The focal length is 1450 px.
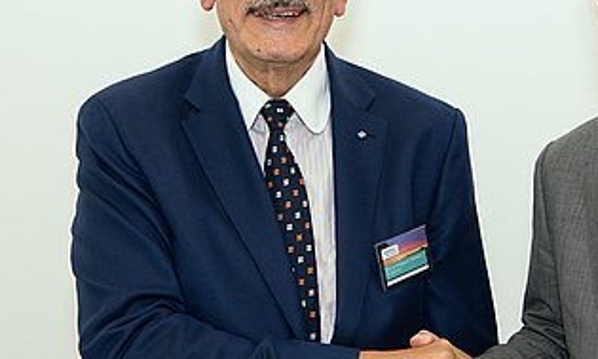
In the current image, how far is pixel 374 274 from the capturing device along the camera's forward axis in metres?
2.61

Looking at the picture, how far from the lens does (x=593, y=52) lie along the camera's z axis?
385 centimetres

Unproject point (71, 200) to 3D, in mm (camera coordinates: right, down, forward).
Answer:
(-617, 58, 4029)

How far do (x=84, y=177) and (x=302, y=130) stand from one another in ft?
1.32

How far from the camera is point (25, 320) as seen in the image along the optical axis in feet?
13.3

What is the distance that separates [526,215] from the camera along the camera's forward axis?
3.94 metres

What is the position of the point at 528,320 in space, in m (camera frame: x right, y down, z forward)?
(0.44, 0.27, 2.77)

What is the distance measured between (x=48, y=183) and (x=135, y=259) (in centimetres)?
155

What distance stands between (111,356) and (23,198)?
5.21 feet

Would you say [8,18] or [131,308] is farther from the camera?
[8,18]

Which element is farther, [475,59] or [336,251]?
[475,59]

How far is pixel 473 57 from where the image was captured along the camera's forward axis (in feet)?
12.7

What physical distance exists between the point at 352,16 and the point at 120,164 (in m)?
1.47

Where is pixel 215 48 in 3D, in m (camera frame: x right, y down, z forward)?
(-0.15, -0.24, 2.73)

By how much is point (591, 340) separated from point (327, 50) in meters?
0.78

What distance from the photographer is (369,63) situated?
3.92 meters

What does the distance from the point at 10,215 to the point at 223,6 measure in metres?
1.58

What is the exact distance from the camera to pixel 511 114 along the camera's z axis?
3.89 meters

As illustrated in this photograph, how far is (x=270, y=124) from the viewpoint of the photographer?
2.66 meters

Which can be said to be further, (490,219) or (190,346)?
(490,219)

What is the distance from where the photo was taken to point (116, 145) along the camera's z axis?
8.50 feet
